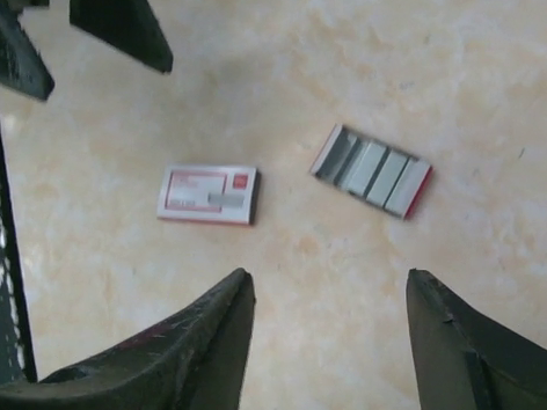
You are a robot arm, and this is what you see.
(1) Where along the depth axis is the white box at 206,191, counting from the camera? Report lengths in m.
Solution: The depth is 0.342 m.
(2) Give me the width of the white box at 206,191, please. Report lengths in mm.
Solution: I'd estimate 39 mm.
